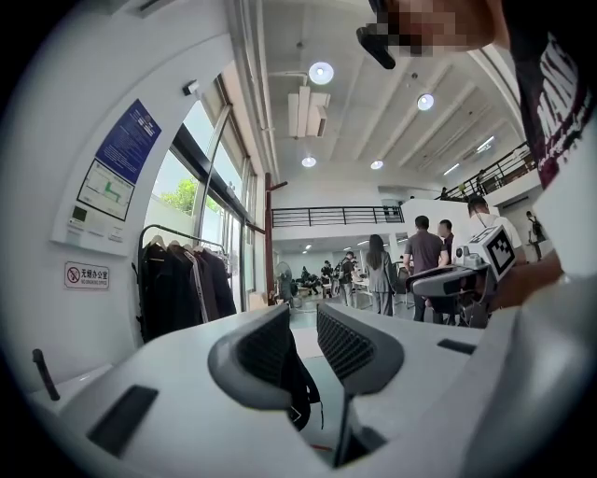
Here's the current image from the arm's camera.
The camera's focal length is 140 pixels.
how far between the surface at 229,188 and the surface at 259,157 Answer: 7.1ft
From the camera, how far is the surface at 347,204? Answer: 17.8ft
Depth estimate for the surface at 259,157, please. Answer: 12.7ft
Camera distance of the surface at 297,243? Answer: 17.8ft
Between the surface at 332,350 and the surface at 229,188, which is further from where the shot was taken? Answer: The surface at 229,188
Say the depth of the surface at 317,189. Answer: 18.3ft
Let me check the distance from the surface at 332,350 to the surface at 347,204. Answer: 19.2ft
